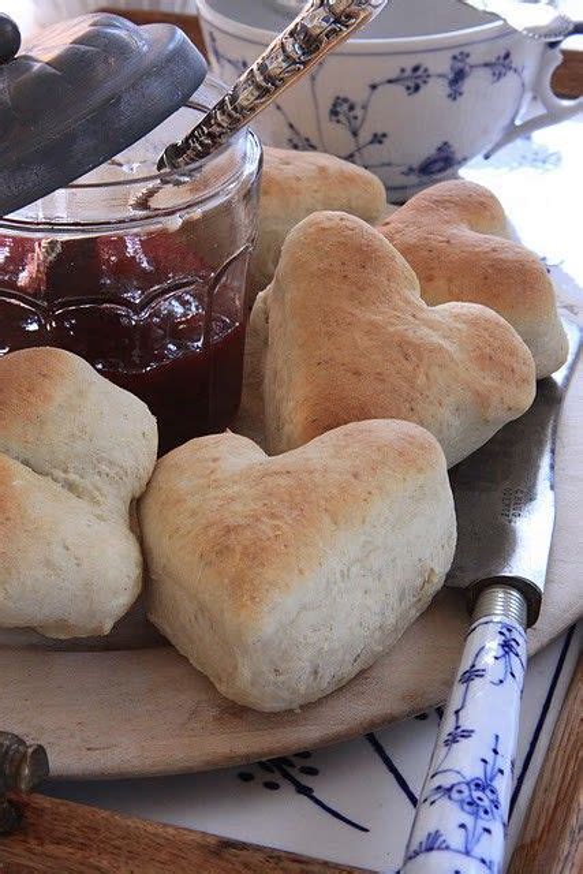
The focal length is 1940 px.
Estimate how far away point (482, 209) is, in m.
0.579
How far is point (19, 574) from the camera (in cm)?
43.8
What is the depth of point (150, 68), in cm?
47.2
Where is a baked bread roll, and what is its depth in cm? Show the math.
Position in the image: (295, 555)
Edges: (150, 615), (451, 495)
Apparent span = √((451 − 150)² + (615 − 495)²) = 324 px
True span ≈ 7.5 cm
Distance = focal length × true span ÷ apparent span = 1940 × 7.5 ÷ 324 = 44.9 cm
